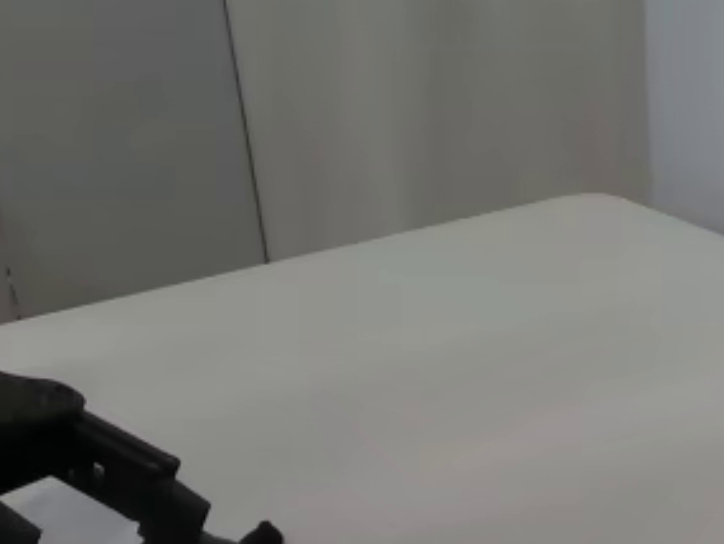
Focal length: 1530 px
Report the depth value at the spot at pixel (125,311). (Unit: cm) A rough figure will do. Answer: 79 cm
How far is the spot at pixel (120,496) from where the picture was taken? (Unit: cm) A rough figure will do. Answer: 45 cm
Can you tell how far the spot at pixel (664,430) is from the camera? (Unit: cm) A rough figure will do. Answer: 59 cm
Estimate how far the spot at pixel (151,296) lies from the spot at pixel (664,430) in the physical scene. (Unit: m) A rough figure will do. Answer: 0.32 m
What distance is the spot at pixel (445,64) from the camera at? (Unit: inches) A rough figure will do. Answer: 53 in
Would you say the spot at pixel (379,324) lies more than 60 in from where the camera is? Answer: No
